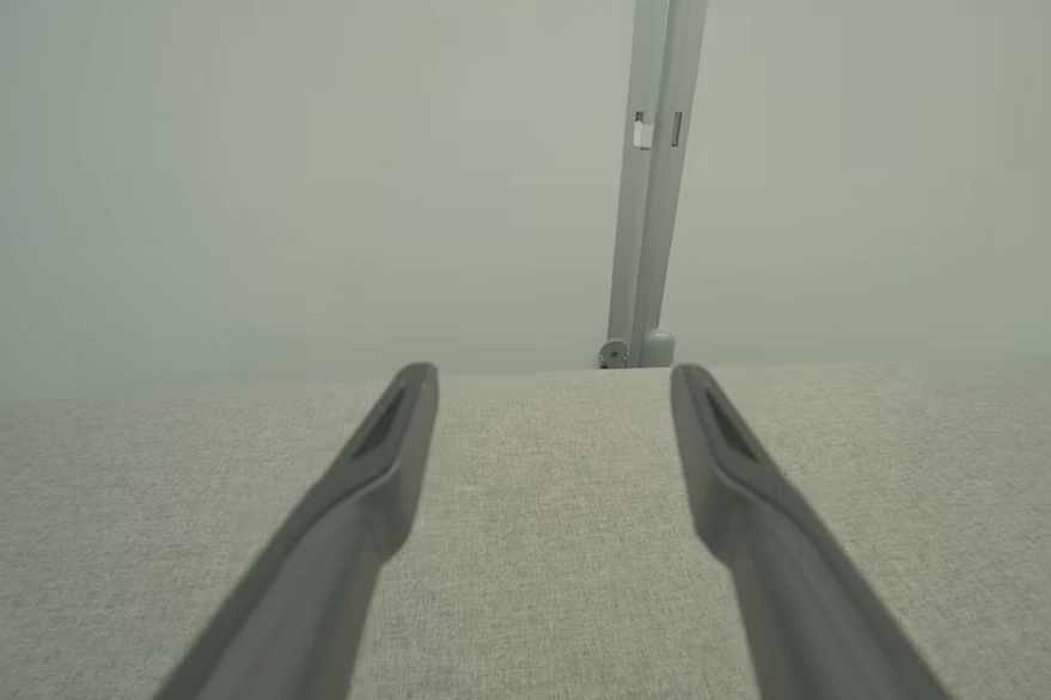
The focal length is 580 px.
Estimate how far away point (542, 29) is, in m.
0.546
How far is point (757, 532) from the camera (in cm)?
7.3
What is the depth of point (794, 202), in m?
0.670
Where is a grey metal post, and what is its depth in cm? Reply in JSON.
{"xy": [653, 179], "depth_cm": 63.9}
